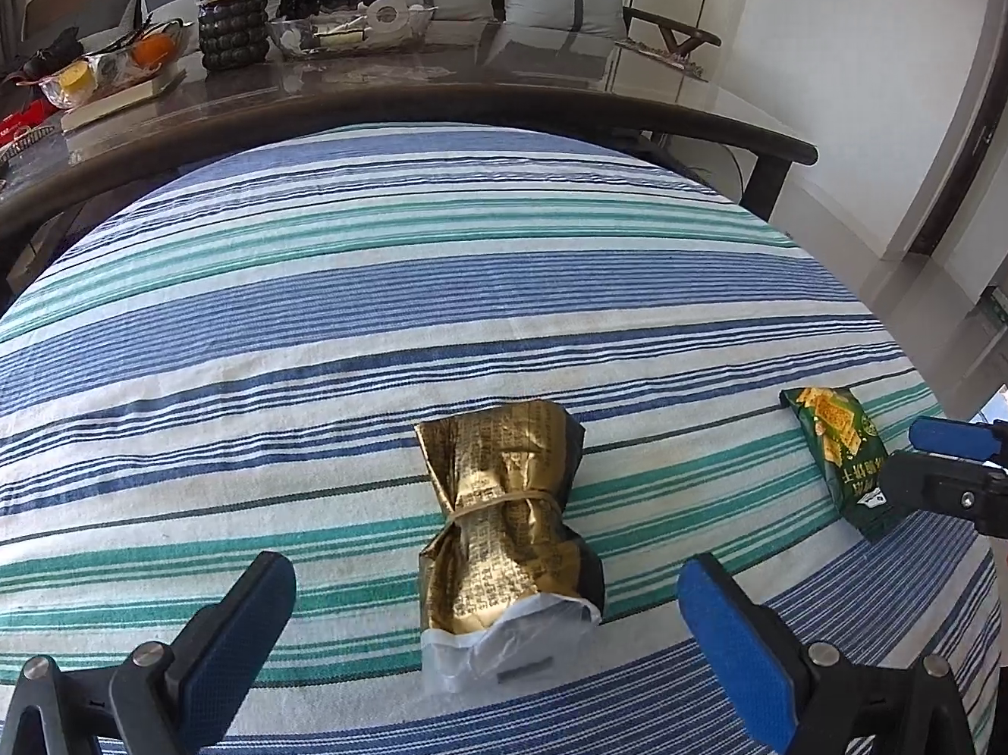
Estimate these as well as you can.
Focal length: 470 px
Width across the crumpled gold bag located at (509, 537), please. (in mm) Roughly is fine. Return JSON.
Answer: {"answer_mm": 44}
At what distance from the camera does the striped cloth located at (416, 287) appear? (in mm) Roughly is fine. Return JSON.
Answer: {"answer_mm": 212}
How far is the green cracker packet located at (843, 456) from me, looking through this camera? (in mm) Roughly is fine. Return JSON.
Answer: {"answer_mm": 164}
